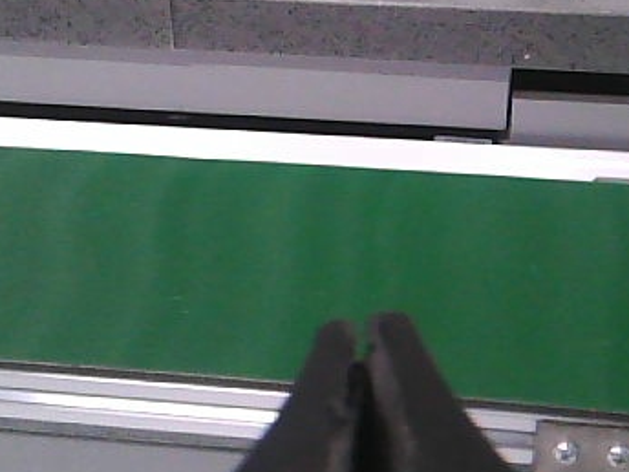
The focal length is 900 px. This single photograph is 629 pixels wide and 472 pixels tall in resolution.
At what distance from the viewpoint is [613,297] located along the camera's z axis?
32.5 cm

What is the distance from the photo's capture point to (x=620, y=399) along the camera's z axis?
28.1 cm

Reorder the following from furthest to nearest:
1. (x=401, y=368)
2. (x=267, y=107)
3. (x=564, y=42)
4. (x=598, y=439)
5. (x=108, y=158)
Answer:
(x=267, y=107) → (x=564, y=42) → (x=108, y=158) → (x=598, y=439) → (x=401, y=368)

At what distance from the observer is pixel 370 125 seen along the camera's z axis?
60.1cm

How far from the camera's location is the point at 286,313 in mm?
321

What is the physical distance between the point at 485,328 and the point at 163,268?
0.123 metres

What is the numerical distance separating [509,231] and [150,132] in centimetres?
31.8

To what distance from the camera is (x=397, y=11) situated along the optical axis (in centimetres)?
54.6

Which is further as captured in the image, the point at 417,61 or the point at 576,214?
the point at 417,61

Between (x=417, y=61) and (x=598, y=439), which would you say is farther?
(x=417, y=61)

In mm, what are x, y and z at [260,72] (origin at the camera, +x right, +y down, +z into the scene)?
(-36, -108, 590)

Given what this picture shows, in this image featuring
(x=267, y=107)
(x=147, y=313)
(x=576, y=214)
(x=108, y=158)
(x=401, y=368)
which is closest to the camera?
(x=401, y=368)

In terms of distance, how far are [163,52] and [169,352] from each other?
33.4 cm

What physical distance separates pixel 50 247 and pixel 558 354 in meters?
0.197

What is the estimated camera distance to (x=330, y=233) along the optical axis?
36.6 cm

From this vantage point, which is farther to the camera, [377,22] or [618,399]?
[377,22]

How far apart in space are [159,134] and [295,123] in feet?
0.299

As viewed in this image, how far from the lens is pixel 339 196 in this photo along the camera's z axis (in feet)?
1.280

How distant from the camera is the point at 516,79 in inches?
22.62

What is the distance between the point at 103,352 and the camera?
1.004 feet

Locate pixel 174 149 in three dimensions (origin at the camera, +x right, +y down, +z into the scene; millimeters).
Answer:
(-91, -57, 590)

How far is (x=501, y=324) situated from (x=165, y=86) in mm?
363

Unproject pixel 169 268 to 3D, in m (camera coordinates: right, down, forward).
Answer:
(-0.055, 0.012, 0.347)
